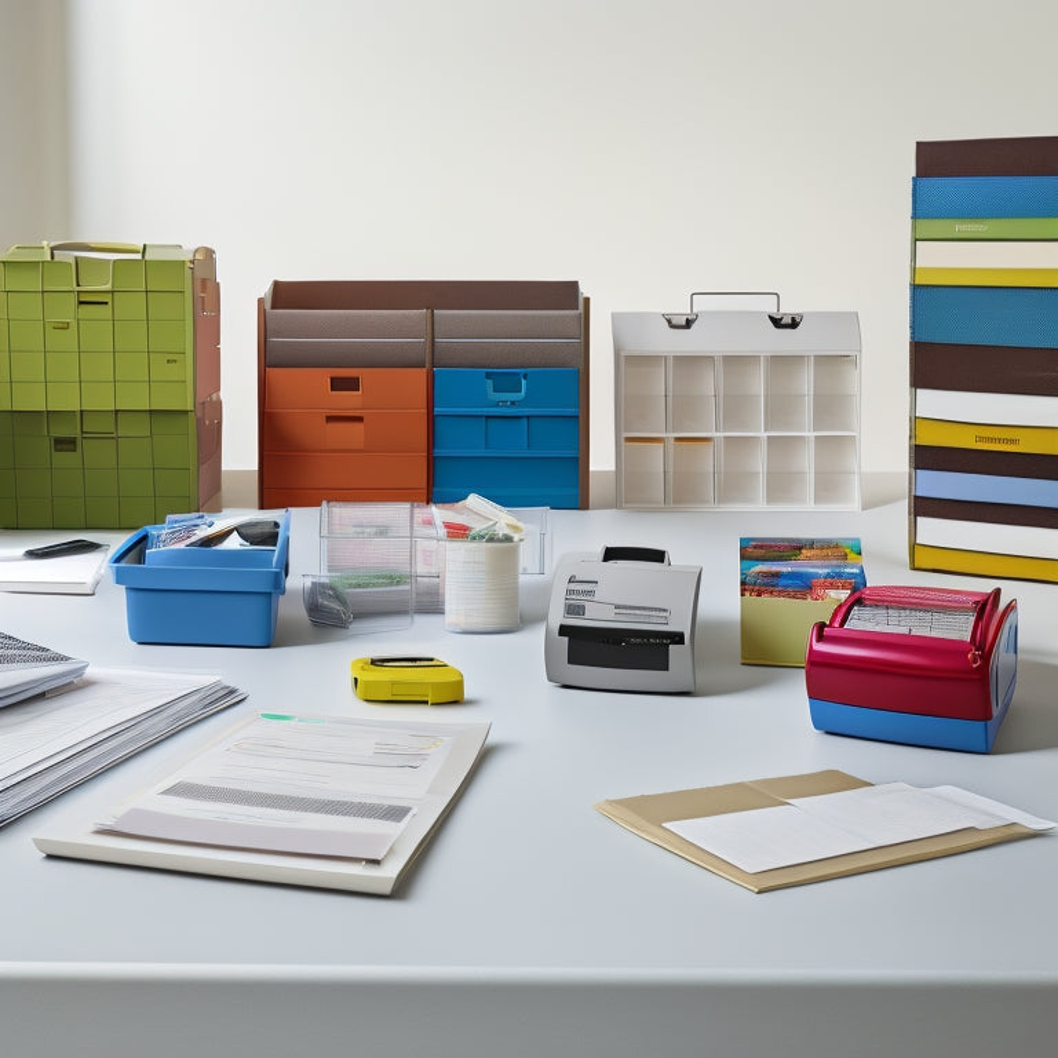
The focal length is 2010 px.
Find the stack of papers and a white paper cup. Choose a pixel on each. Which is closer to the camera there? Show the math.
Stack of papers: pixel (294, 803), depth: about 120.1 cm
White paper cup: pixel (481, 586), depth: about 166.6 cm
Depths: 120.1 < 166.6
Closer to the camera: stack of papers
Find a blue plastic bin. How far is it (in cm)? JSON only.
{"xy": [201, 591], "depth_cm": 160.1}
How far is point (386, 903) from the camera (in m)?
1.110
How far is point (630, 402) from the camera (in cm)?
249.3
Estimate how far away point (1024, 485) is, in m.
1.869
